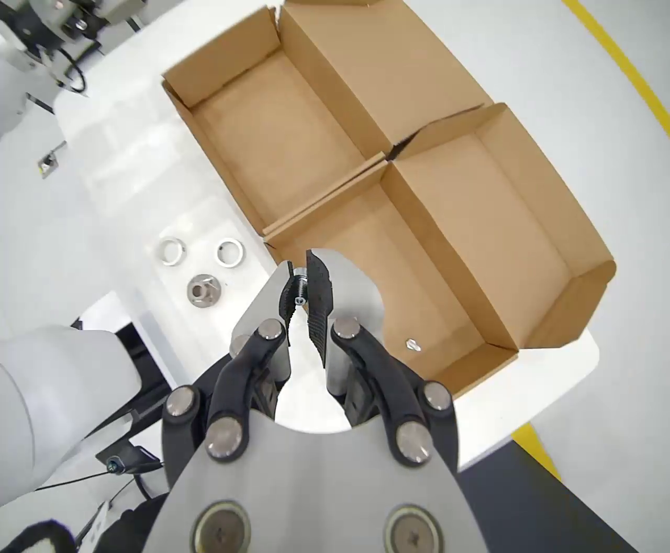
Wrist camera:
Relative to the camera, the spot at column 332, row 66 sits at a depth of 0.368 metres.
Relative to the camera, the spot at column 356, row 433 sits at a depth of 0.059 metres.
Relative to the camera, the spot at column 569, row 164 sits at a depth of 0.917 metres.
